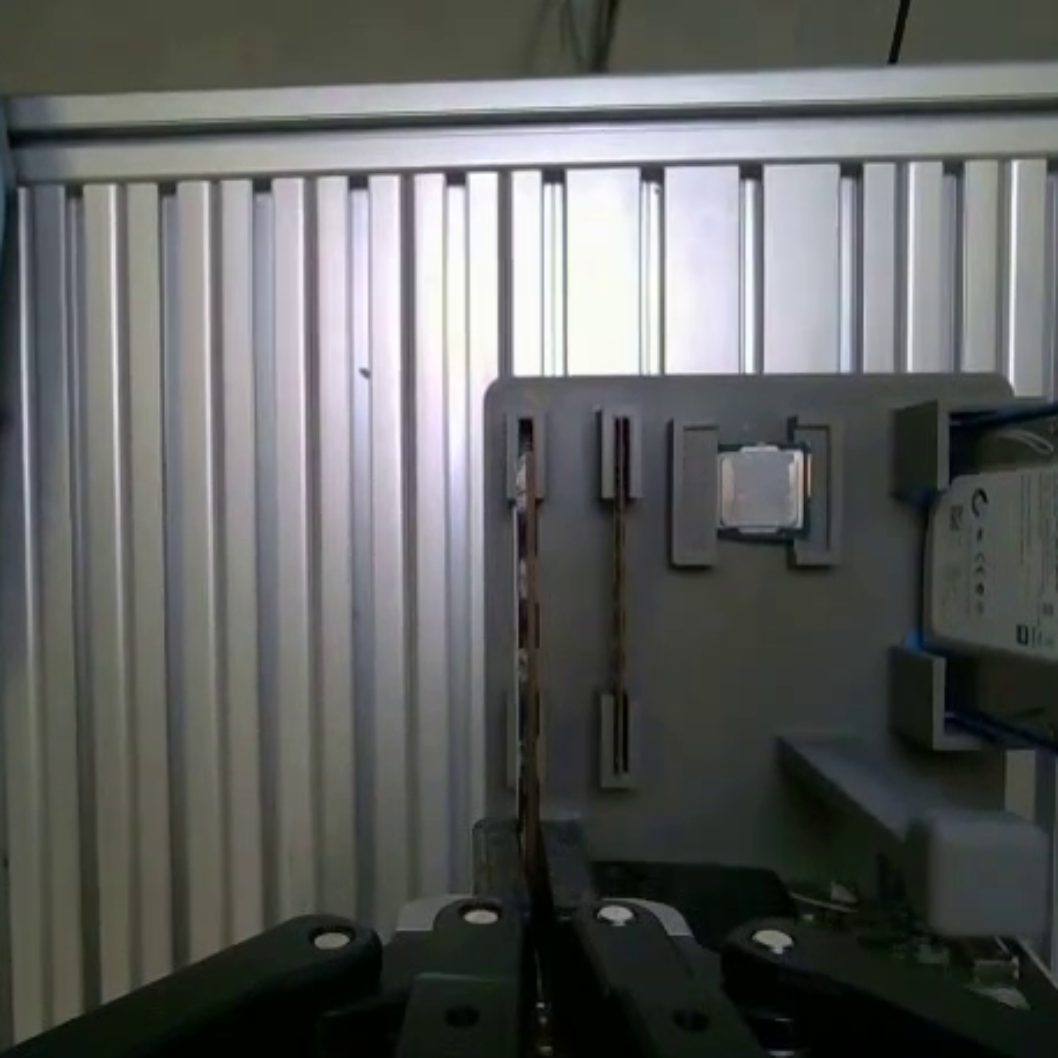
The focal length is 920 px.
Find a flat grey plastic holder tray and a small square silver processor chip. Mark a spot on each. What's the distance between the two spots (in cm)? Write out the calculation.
Flat grey plastic holder tray: at (739, 721), depth ~ 36.3 cm
Small square silver processor chip: at (762, 489), depth ~ 35.2 cm
Offset across the image ~ 9.1 cm
Depth offset = 36.3 - 35.2 = 1.1 cm
Distance = sqrt(offset across the image**2 + depth offset**2) = sqrt(9.1**2 + 1.1**2) = 9.2 cm
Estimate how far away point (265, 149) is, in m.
0.373
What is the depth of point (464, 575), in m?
0.371
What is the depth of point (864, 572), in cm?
35.9
